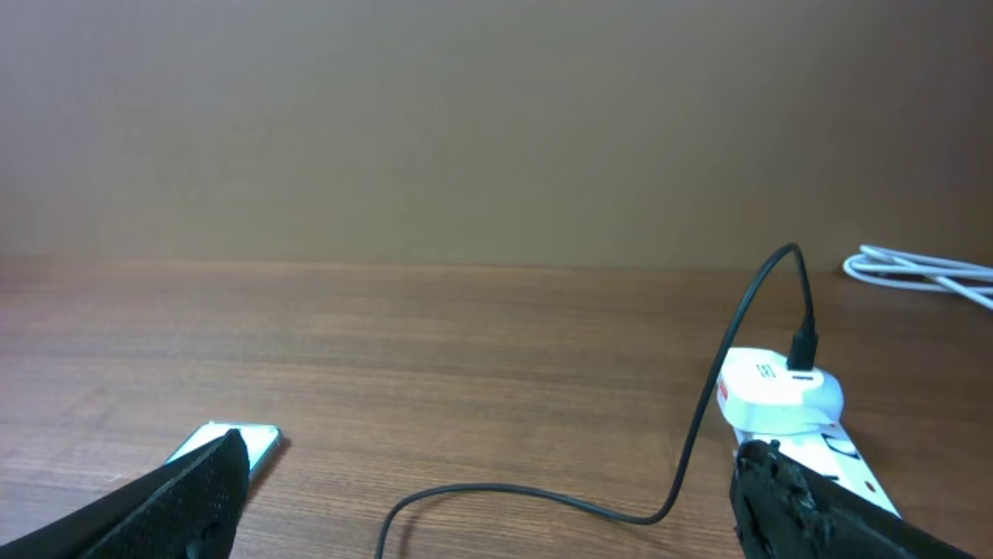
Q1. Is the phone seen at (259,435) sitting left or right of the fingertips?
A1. left

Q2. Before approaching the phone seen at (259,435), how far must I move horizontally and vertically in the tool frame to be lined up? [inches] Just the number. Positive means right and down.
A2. -6.7, 7.3

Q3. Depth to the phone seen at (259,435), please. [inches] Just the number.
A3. 14.5

